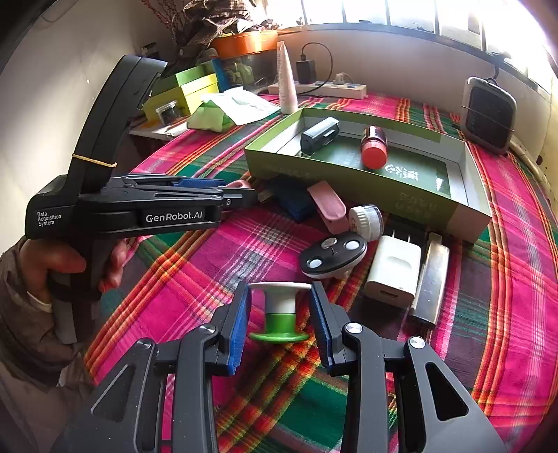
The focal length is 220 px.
Nearer to camera: the spot at pixel (352,106), or the green-and-white spool seen at (281,310)?
The green-and-white spool seen at (281,310)

Who's farther from the camera here, the spot at pixel (293,298) or the spot at pixel (181,157)?
The spot at pixel (181,157)

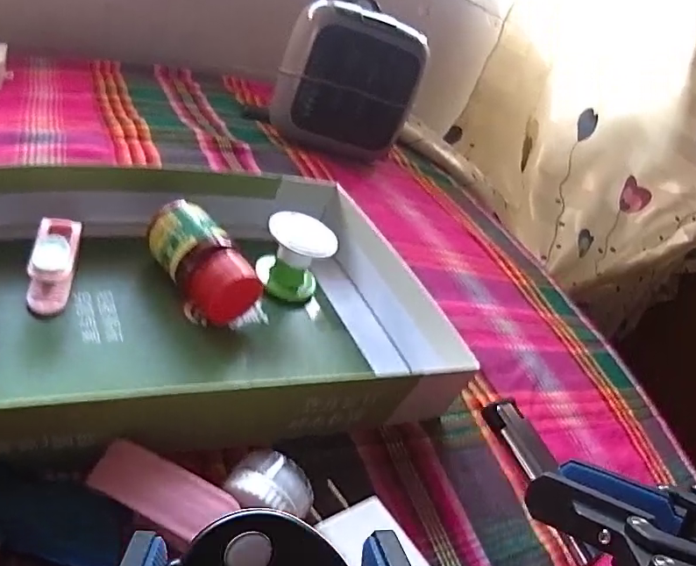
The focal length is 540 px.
Nearer to camera: the green cardboard box lid seen at (123,415), or the spot at pixel (404,341)?
The green cardboard box lid seen at (123,415)

Who's farther from the camera here, the red-capped bottle seen at (206,261) or the spot at pixel (522,44)?
The spot at pixel (522,44)

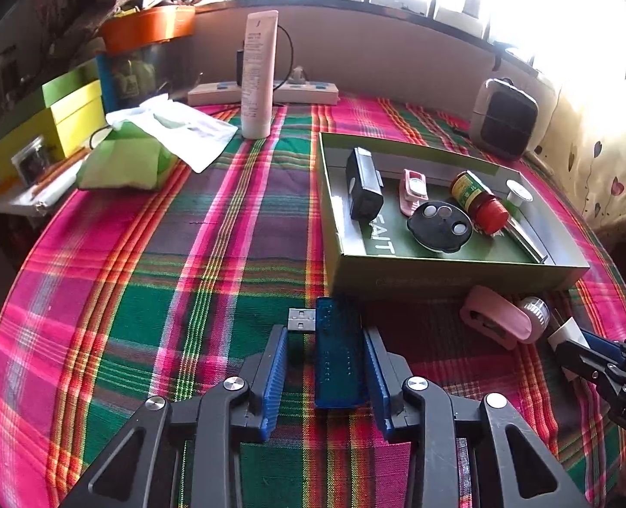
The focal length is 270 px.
Nearer to camera: the blue USB tester seen at (338,355), or the spot at pixel (116,287)?
The blue USB tester seen at (338,355)

Who's farther from the camera here, the spot at pixel (282,104) or the green box seen at (453,268)?
The spot at pixel (282,104)

